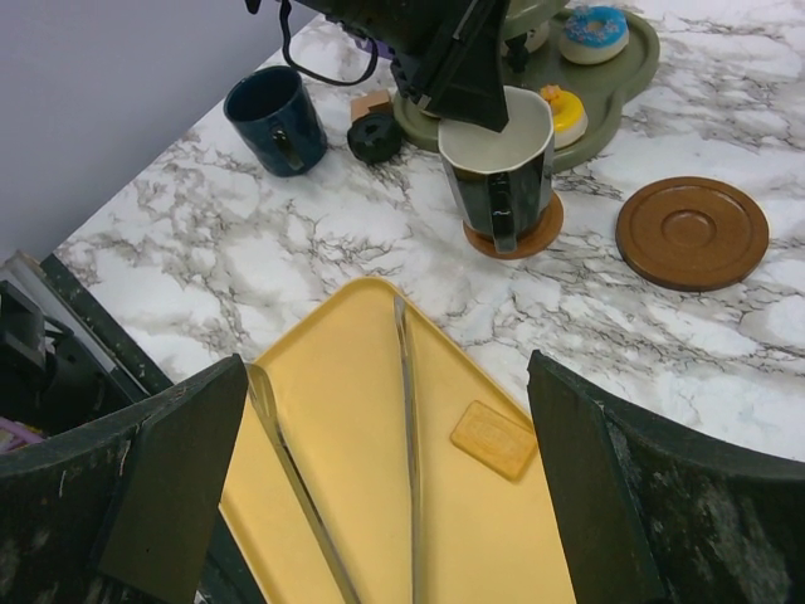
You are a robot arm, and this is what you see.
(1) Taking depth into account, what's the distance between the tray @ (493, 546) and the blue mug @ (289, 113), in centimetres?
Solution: 43.4 centimetres
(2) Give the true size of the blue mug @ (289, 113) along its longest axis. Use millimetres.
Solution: 118 millimetres
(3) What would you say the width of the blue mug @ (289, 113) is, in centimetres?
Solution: 8.3 centimetres
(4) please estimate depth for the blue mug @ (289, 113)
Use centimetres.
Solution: 50.3 centimetres
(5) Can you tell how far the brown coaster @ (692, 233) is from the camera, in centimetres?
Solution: 39.7 centimetres
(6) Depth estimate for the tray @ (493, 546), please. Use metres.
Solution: 0.325 metres
